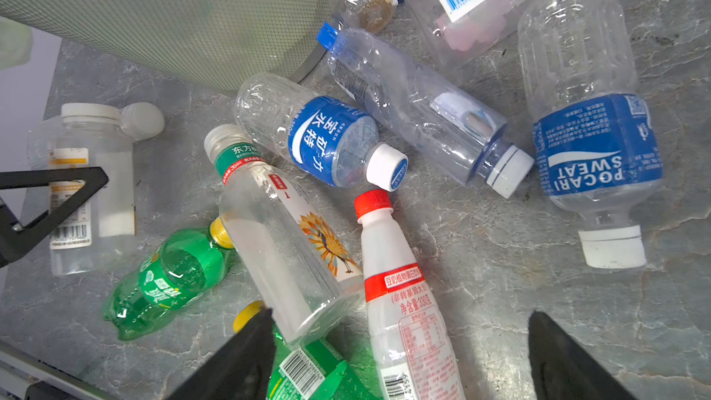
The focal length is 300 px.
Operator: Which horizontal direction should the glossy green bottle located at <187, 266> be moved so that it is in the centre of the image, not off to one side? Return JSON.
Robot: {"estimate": "right"}
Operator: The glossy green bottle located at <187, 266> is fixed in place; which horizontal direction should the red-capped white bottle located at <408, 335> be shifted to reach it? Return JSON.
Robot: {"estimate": "left"}
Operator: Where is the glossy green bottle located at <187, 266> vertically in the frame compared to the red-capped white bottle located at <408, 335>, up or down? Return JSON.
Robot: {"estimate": "up"}
